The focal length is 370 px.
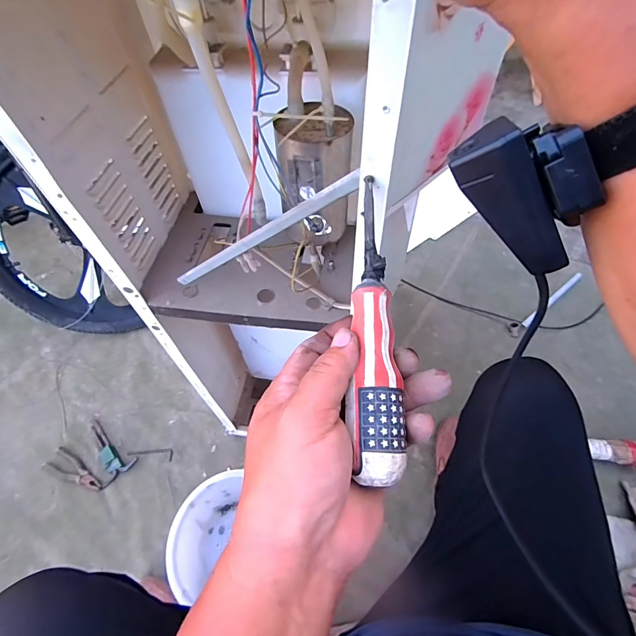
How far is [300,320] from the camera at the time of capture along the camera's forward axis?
0.440 m

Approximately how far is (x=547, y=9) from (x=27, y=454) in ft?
4.028

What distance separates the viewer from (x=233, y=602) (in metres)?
0.169

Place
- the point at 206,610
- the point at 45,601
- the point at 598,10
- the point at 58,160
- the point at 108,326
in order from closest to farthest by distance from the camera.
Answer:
the point at 598,10, the point at 206,610, the point at 58,160, the point at 45,601, the point at 108,326

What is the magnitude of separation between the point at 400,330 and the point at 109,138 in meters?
0.827

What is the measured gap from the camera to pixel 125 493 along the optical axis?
0.861m

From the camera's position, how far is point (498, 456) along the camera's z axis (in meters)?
0.395

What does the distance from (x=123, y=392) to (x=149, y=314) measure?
65.3 cm

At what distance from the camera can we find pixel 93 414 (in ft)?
3.208

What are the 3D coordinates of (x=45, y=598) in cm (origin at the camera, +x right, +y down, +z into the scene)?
(-29.2, 29.9, 39.4)

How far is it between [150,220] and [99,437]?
710 mm

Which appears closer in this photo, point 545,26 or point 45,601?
point 545,26

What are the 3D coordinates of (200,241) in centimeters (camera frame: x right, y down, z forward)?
(-16.4, -10.6, 51.2)

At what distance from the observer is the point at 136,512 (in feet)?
2.733

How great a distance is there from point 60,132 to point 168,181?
0.599ft

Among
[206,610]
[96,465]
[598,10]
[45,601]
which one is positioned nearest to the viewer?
[598,10]

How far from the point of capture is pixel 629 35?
123mm

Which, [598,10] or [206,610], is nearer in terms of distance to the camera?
[598,10]

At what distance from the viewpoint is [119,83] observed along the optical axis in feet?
1.280

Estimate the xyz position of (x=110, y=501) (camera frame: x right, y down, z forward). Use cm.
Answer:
(-47.9, 42.3, 85.2)

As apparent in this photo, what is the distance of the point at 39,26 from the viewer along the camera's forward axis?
0.994 ft

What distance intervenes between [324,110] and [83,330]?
1.017 meters

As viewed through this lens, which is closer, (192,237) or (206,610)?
(206,610)
